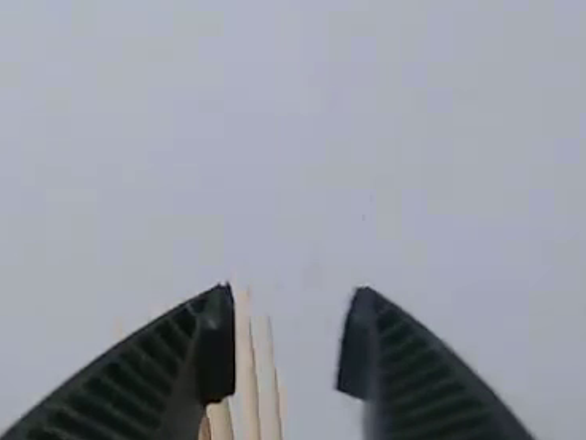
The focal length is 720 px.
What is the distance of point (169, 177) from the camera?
34.6 centimetres

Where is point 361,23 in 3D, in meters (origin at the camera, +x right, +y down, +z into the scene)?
(0.029, -0.083, 0.299)

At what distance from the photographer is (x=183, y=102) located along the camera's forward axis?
1.092 feet

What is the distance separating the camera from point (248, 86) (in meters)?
0.321

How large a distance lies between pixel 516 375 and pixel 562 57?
0.443 feet

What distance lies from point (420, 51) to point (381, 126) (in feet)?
0.114

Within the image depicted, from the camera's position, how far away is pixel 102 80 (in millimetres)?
344

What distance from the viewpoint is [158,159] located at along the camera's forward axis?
346 millimetres

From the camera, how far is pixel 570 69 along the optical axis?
278 mm

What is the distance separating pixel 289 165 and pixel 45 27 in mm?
143

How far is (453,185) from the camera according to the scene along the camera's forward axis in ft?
0.998

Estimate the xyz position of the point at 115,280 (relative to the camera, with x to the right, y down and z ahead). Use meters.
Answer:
(-0.092, 0.031, 0.373)

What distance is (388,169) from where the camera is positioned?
1.020ft

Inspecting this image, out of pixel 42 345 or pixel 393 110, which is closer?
pixel 393 110

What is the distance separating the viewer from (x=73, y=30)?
344 millimetres

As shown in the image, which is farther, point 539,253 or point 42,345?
point 42,345

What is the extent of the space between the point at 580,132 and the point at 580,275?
59 mm

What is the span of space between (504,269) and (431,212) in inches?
1.49

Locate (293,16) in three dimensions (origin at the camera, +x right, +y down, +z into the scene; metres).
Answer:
(0.000, -0.088, 0.306)

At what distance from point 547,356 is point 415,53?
139 millimetres
